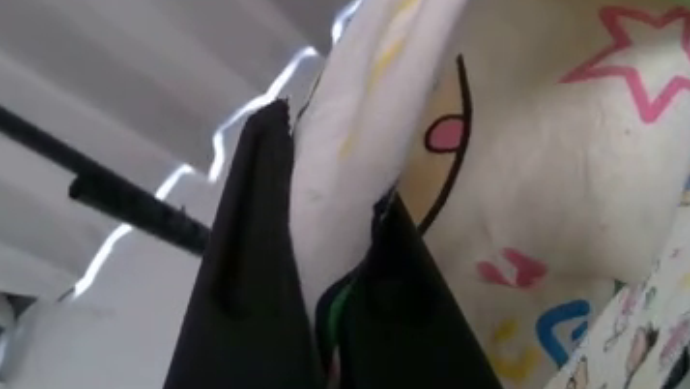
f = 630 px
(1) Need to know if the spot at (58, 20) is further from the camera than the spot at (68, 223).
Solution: Nope
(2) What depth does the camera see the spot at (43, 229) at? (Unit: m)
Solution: 1.46 m
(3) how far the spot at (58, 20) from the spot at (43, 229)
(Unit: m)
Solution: 0.57 m
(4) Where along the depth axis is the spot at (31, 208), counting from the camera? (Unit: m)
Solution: 1.41 m
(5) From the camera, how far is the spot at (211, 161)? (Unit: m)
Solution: 1.57 m
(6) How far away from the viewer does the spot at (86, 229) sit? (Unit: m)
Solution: 1.55 m
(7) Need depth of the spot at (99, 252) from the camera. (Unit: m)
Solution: 1.61 m
